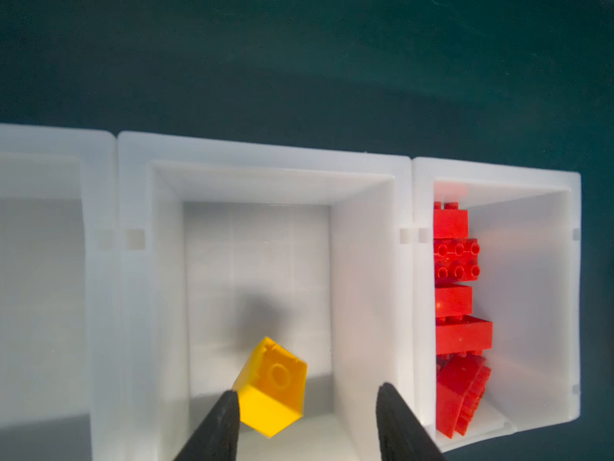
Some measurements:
Seen from the camera, which direction should I sweep my arm to get from the red bricks over to the yellow cube at (273, 387): right or left?
Left
With x increasing rightward in the image, would sorting the list [the yellow cube at (273, 387), the red bricks] by ascending x leave it unchanged?
Yes
